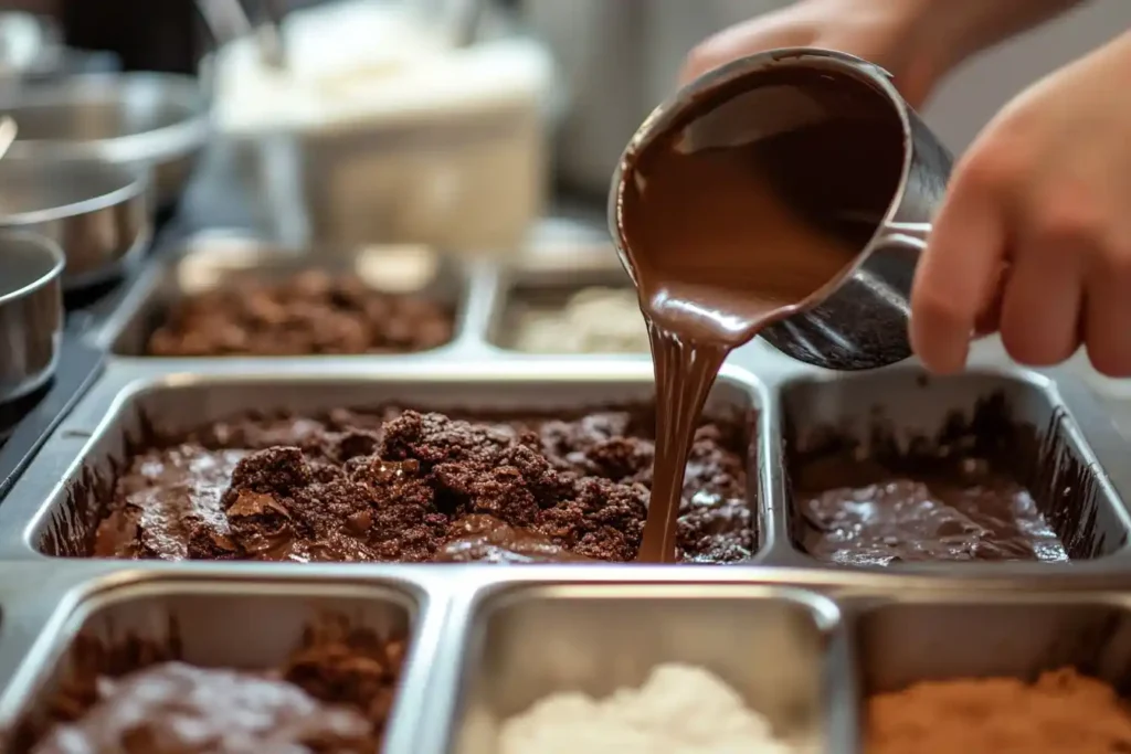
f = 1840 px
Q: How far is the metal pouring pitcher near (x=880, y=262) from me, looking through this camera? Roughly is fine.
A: Approximately 63 cm.
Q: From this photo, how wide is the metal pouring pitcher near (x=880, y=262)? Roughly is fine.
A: Approximately 12 cm.
